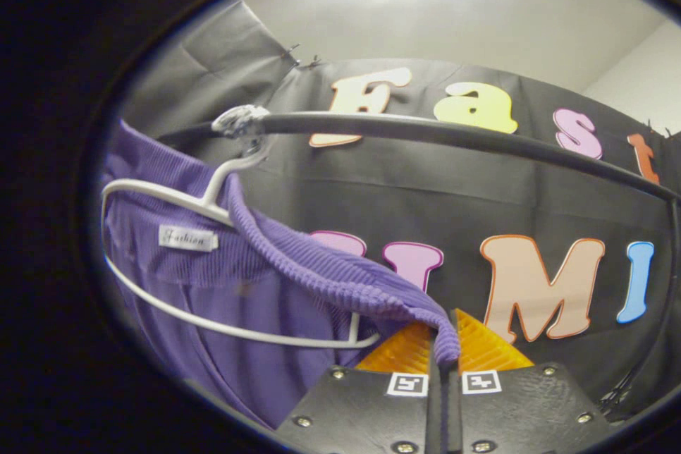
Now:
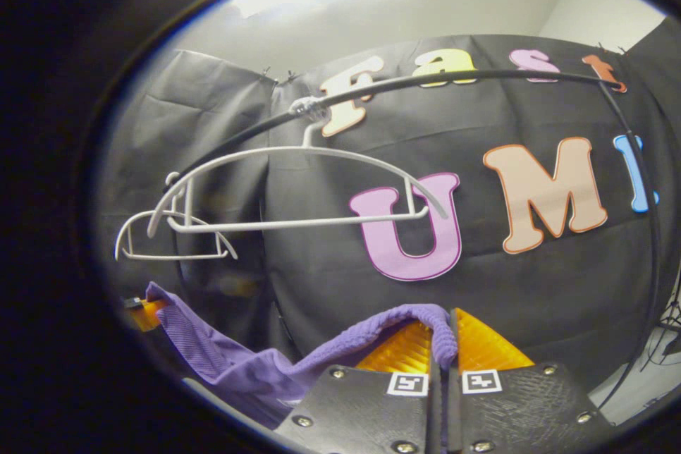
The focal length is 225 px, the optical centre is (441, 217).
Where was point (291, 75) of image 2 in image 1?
[315, 61]
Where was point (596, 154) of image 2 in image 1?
[605, 260]
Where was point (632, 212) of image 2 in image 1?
[614, 323]
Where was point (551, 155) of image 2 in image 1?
[559, 256]
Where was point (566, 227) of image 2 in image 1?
[543, 333]
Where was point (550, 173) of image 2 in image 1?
[550, 277]
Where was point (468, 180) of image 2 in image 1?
[454, 263]
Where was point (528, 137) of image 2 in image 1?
[541, 227]
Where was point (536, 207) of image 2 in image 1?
[520, 311]
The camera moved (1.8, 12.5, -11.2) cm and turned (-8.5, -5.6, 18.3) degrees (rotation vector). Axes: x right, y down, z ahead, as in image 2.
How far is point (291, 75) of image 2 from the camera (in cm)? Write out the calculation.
In image 1: (315, 61)
Lens distortion: too large to triangulate
Depth ~ 68.3 cm
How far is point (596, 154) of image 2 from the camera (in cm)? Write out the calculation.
In image 1: (605, 260)
Lens distortion: too large to triangulate
Depth ~ 54.5 cm
